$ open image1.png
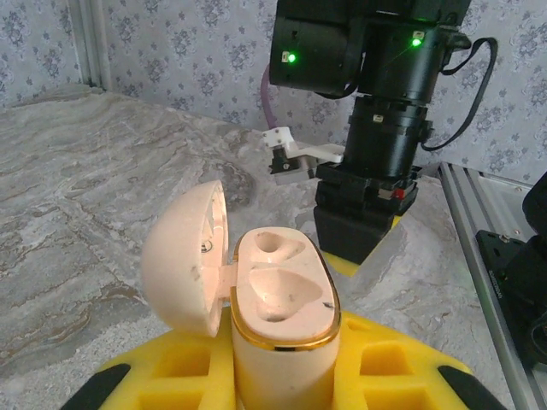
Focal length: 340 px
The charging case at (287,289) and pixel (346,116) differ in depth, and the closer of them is the charging case at (287,289).
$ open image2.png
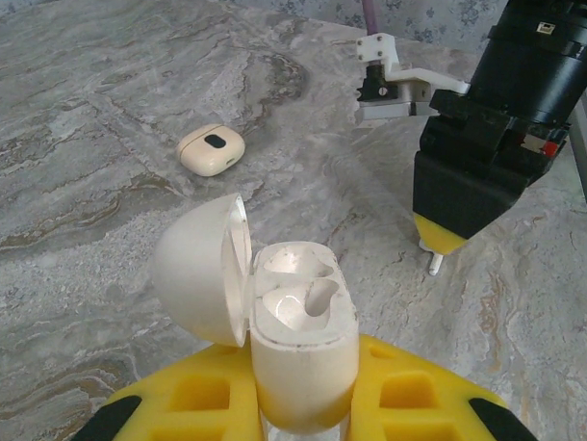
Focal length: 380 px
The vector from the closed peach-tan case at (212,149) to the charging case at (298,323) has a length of 10.1 inches.
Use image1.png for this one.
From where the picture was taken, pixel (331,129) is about 25.4 inches away.
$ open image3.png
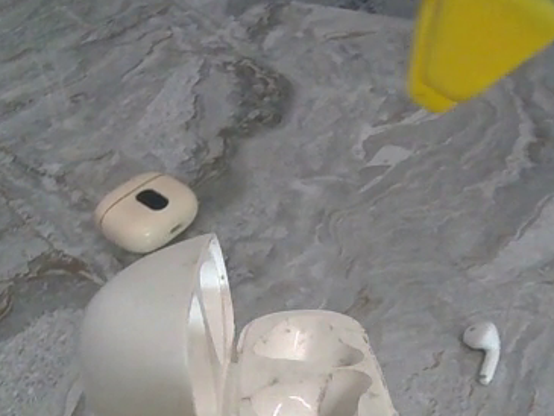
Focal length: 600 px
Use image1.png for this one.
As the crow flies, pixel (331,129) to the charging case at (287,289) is 23.9 inches.
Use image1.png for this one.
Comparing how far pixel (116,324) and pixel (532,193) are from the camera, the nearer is pixel (116,324).
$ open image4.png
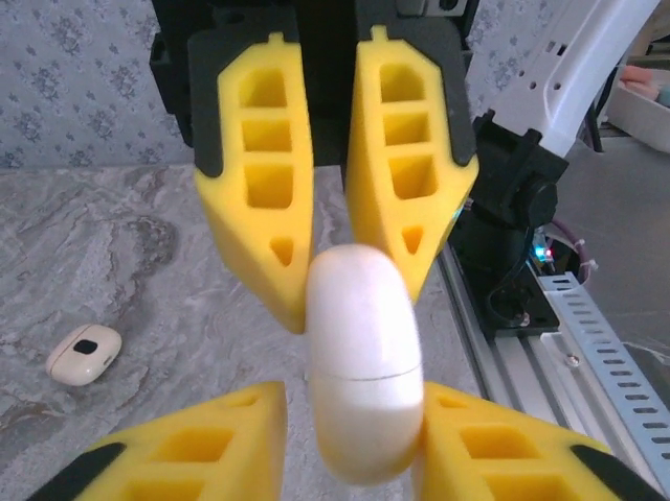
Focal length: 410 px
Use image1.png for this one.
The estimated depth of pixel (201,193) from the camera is 3.0 inches.
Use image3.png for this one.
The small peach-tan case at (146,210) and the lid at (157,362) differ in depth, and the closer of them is the lid.
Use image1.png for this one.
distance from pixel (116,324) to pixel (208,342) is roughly 9.7 inches
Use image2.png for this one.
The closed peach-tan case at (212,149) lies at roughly 11.9 inches from the camera.
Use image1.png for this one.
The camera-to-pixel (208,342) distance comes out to 2.7 inches.
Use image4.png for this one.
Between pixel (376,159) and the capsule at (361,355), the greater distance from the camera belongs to pixel (376,159).
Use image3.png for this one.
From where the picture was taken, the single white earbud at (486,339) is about 11.1 inches away.
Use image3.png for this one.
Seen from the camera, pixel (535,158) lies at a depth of 16.2 inches.
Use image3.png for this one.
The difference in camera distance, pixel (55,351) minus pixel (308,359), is 8.1 inches.
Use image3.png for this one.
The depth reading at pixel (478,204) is 14.7 inches.
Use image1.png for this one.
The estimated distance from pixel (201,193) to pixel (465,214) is 21.0 inches.
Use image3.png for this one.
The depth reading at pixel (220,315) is 2.9 inches.
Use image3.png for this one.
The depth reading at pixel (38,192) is 14.6 inches.
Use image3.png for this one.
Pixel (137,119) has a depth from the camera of 17.2 inches.
